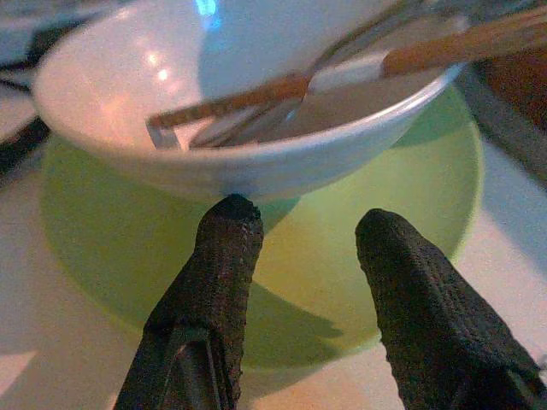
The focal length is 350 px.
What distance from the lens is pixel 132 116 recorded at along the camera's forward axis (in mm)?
146

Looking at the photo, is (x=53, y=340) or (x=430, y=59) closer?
(x=430, y=59)

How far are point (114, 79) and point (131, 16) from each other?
1.28 inches

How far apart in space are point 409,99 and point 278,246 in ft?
0.27

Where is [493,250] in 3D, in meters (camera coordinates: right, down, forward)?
(0.088, 0.018, 0.141)

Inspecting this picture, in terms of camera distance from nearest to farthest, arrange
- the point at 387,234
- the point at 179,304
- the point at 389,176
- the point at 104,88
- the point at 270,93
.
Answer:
the point at 179,304, the point at 387,234, the point at 270,93, the point at 104,88, the point at 389,176

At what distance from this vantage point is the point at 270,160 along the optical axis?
0.255 ft

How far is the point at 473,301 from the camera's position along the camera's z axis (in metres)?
0.06

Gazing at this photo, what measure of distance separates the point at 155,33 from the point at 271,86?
82 millimetres

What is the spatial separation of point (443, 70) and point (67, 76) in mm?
130

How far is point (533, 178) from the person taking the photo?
0.17 m

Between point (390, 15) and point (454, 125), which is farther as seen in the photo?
point (454, 125)

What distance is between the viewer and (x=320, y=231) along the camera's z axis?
148 millimetres

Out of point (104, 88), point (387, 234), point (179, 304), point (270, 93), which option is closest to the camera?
point (179, 304)

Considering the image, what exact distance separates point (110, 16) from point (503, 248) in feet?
0.63

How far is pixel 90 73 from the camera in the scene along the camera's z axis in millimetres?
138

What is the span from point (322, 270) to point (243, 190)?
0.175 feet

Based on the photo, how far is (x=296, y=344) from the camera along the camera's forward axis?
4.40 inches

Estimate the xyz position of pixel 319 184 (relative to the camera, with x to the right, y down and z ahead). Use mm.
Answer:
(12, -7, 100)

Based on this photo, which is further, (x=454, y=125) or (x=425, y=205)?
(x=454, y=125)

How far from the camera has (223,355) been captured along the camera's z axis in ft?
0.20

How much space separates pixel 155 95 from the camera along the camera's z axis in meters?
0.16

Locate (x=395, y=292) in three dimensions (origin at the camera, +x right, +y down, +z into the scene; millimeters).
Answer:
(26, 19, 75)
